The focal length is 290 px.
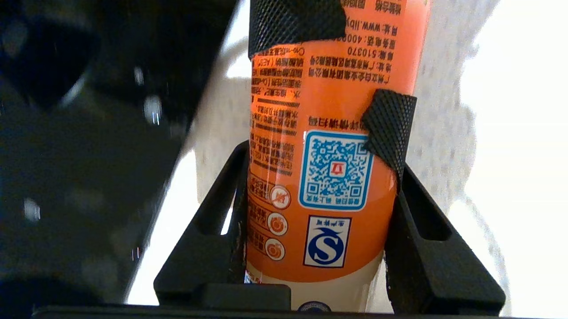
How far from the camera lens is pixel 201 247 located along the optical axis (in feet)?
0.266

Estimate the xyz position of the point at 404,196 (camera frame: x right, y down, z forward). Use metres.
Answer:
(0.040, 0.011, 0.097)

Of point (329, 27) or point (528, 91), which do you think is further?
point (528, 91)

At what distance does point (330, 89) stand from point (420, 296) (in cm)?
6.0

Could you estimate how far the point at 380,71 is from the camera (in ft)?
0.251

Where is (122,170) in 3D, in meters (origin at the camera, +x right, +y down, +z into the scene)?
(-0.065, 0.003, 0.114)

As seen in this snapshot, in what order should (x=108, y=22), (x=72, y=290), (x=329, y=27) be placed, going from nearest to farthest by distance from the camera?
(x=329, y=27), (x=108, y=22), (x=72, y=290)

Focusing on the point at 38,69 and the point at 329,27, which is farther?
the point at 38,69

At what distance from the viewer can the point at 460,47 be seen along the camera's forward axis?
10.6 cm

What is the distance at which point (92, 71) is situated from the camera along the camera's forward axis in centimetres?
10.3

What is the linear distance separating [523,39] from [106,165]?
0.544 feet

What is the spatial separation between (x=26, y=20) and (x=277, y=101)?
0.297 feet

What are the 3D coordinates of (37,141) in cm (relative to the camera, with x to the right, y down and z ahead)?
(-9.4, -0.8, 10.9)

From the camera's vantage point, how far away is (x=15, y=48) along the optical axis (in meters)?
0.099

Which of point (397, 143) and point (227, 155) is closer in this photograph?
point (397, 143)

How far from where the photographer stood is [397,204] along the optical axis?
0.315 feet

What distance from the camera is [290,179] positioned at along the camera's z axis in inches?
3.39

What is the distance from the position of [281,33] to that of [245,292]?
2.63 inches

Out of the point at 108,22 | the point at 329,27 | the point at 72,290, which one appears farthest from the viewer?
the point at 72,290

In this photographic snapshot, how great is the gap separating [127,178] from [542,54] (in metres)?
0.167

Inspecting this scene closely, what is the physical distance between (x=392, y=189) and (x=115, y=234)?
11.3cm

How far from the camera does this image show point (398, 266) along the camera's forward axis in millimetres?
91

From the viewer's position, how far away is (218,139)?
0.369 ft
